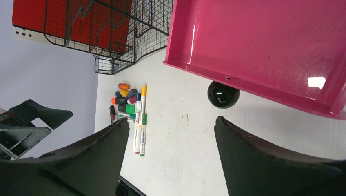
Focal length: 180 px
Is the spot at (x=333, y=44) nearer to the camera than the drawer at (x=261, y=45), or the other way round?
Of the spot at (x=333, y=44) and the drawer at (x=261, y=45), the one nearer the lens is the spot at (x=333, y=44).
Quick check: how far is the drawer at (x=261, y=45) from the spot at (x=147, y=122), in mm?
The actual distance between the drawer at (x=261, y=45) and the spot at (x=147, y=122) is close to 396 mm.
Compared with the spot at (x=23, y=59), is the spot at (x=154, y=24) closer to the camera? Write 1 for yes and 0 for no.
1
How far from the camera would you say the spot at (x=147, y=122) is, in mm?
The spot at (x=147, y=122) has a depth from the camera of 507 mm.
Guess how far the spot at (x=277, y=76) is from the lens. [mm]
Seen from the camera, the spot at (x=277, y=76) lies at a depth of 152 mm.
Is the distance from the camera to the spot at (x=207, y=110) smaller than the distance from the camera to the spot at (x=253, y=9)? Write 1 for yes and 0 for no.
0
